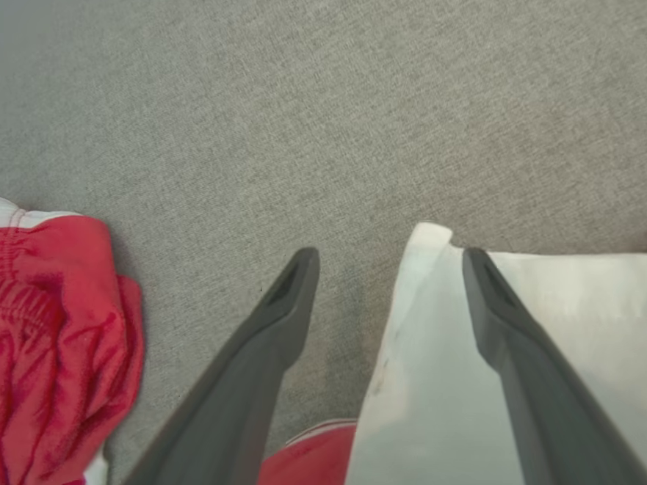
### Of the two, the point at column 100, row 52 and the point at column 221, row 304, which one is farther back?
the point at column 100, row 52

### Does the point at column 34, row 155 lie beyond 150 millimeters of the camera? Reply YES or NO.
YES

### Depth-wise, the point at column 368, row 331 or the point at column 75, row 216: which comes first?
the point at column 368, row 331

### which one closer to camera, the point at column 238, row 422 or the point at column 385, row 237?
the point at column 238, row 422

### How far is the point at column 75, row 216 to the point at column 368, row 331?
about 150 millimeters

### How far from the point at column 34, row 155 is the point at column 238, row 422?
about 227 millimeters

